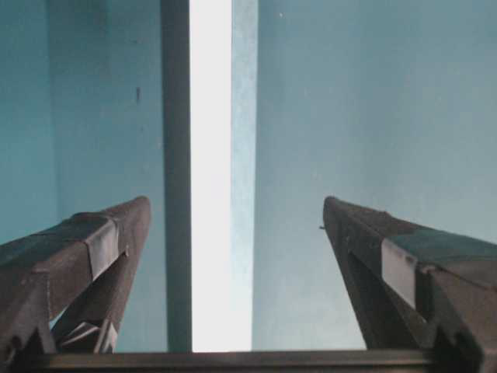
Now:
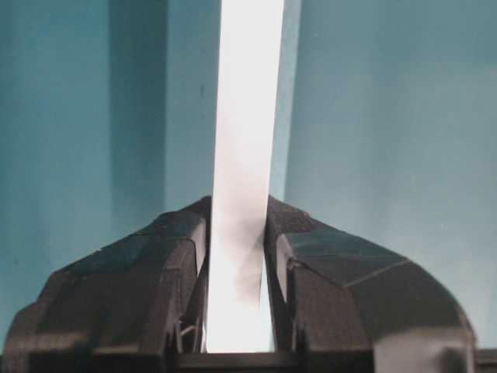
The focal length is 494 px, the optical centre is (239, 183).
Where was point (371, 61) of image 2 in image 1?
[356, 28]
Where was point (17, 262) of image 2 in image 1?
out of view
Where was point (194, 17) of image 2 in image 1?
out of view
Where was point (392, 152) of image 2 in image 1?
[393, 149]
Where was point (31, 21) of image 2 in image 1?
out of view
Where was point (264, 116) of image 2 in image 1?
moved
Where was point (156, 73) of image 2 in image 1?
[68, 59]
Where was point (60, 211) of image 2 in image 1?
out of view
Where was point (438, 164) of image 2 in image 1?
[455, 161]
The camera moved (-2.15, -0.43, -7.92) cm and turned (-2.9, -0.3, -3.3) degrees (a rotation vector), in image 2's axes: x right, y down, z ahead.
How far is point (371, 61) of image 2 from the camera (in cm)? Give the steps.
Same point in image 1: (356, 28)
Lens distortion: small
Corrected for the turn = (356, 28) rotated by (2.9, 0.3, 3.3) degrees = (370, 7)
Parallax in y = 7 - 61 = -54 px
Pixels from centre = 7 - 183 = -176 px
Depth = (focal length · move down - pixels from centre · move ahead) / parallax = (494 · (-0.43) - (-176) · (-7.92)) / (-54) = (-212.42 - 1393.92) / (-54) = -1606.34 / (-54) = 29.7 cm
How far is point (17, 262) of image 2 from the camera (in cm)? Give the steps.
Same point in image 1: out of view, so can't triangulate
Depth by eye ≈ 32.5 cm
